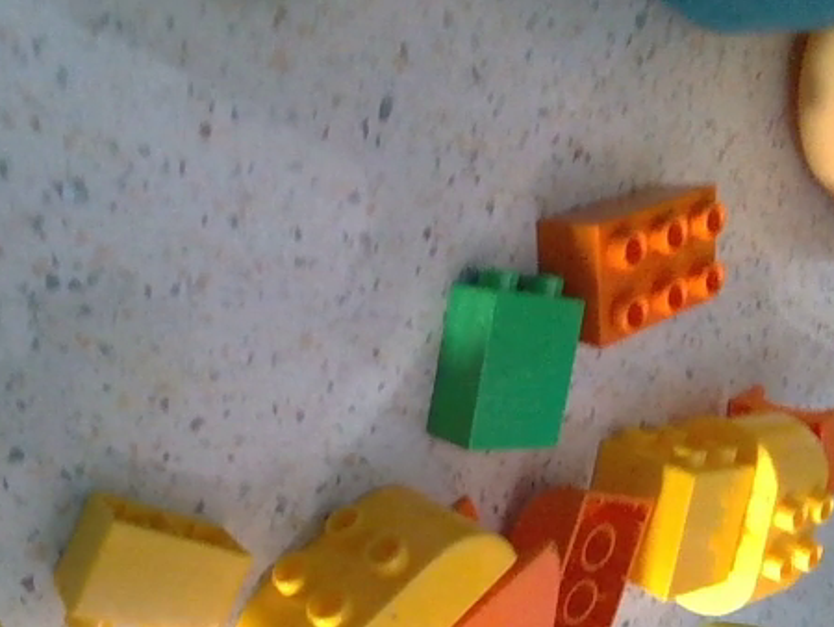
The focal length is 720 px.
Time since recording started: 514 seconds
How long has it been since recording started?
514 seconds
whats closer to the camera the loose green brick near (506, 360) or the rounded yellow brick near (364, 607)
the rounded yellow brick
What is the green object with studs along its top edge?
It is a green toy building brick.
From this photo, how wide is the loose green brick near (506, 360)?
approx. 3.4 cm
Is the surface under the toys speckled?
Yes, the surface is pale with small speckles.
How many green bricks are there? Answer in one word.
One
